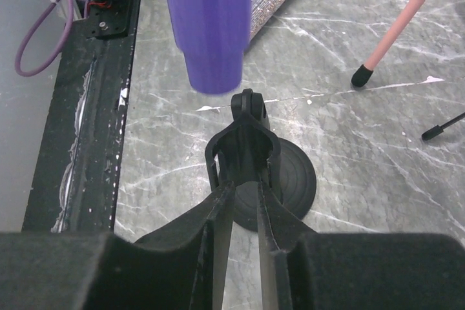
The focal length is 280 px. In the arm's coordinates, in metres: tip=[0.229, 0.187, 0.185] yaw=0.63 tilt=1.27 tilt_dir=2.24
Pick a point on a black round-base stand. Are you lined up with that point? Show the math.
Black round-base stand: at (297, 171)
Where the gripper would land, going straight down: (266, 232)
Gap right in the picture ~ 0.037 m
Gap up in the picture ~ 0.066 m
Picture right, in the arm's axes = (cos(yaw), sin(yaw)) = (cos(0.63), sin(0.63)) = (0.808, 0.589)
Picture up, in the arm's axes = (-sin(yaw), cos(yaw)) = (-0.589, 0.808)
Move = gap right * picture right + gap up * picture up = 0.037 * (0.808, 0.589) + 0.066 * (-0.589, 0.808) = (-0.009, 0.075) m
Target = tip + move = (0.229, 0.187) + (-0.009, 0.075) = (0.220, 0.262) m
Distance to move = sqrt((-0.009)**2 + 0.075**2) = 0.076 m
Lined up (within 0.02 m)? 0.076 >= 0.02, so no
